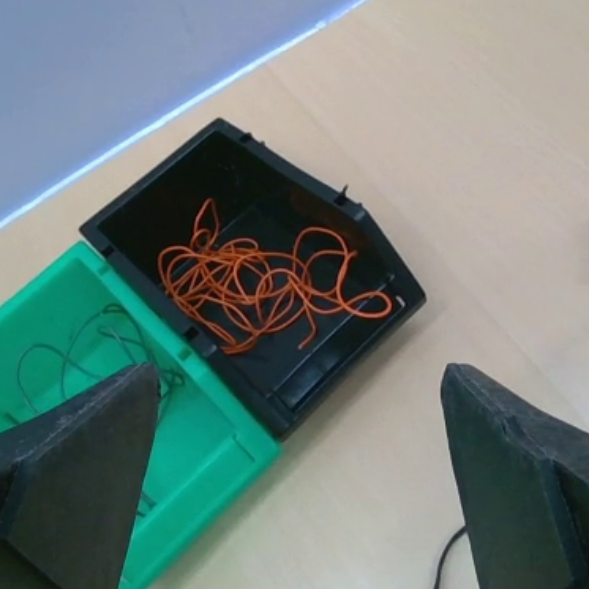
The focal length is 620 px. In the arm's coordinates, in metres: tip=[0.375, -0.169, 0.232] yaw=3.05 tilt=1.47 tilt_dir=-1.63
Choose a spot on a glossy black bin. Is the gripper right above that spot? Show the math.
Glossy black bin: pixel (267, 199)
Going straight down, the gripper lands at: (425, 550)
Offset right in the picture ≈ -0.084 m
Offset up in the picture ≈ 0.230 m
Picture right, in the arm's axes = (cos(yaw), sin(yaw)) = (cos(3.05), sin(3.05)) = (-0.996, 0.091)
Picture up, in the arm's axes = (-sin(yaw), cos(yaw)) = (-0.091, -0.996)
Move = offset right × picture right + offset up × picture up = -0.084 × (-0.996, 0.091) + 0.230 × (-0.091, -0.996) = (0.063, -0.237) m
New position = tip + move = (0.375, -0.169) + (0.063, -0.237) = (0.438, -0.406) m
Length of the move = √(0.063² + (-0.237)²) = 0.245 m
Lined up (within 0.02 m)? 0.245 ≥ 0.02, so no
